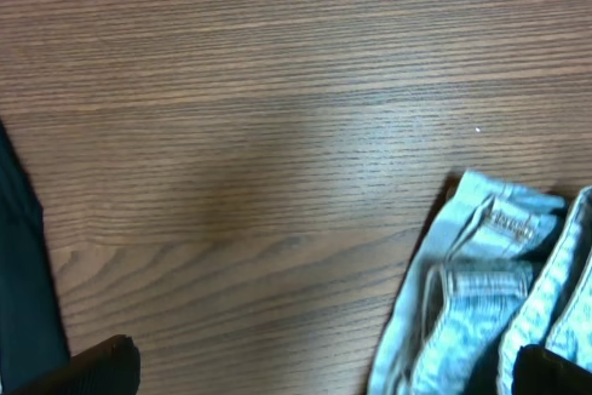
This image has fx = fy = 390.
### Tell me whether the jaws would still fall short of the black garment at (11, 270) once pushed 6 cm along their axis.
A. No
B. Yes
B.

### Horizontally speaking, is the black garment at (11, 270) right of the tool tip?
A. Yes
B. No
B.

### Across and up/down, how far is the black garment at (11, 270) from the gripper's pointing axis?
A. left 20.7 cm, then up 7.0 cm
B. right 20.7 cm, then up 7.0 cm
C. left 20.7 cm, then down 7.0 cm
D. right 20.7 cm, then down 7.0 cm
C.

